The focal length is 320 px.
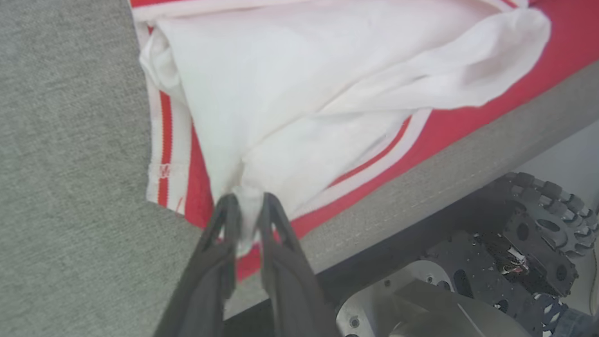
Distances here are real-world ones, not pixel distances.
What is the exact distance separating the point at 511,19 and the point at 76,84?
183 mm

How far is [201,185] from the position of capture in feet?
0.401

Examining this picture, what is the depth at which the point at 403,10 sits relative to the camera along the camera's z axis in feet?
0.462

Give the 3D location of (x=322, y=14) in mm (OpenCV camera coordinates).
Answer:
(9, -60, 127)

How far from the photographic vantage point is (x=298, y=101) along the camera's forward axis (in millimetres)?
123

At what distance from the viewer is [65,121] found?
106 mm

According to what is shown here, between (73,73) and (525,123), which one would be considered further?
(525,123)

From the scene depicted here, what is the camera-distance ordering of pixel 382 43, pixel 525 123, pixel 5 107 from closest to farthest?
1. pixel 5 107
2. pixel 382 43
3. pixel 525 123

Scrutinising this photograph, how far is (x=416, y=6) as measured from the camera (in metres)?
0.144

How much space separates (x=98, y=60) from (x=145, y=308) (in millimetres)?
99

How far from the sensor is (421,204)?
179mm

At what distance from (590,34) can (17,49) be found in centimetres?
29.4

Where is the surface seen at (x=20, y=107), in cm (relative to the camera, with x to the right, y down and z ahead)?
(-9.8, -2.2, 10.0)

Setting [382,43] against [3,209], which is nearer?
[3,209]

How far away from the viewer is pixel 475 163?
19.0 cm

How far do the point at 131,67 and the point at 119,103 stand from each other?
0.015m

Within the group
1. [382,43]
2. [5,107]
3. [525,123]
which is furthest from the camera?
[525,123]

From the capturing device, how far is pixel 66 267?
109mm

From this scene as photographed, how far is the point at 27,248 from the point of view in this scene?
10.3 cm

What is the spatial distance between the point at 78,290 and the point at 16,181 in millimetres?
47

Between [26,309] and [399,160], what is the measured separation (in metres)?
0.168

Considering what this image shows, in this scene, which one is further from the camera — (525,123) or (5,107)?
(525,123)

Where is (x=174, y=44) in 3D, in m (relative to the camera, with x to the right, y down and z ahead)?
(-0.042, -0.042, 0.104)
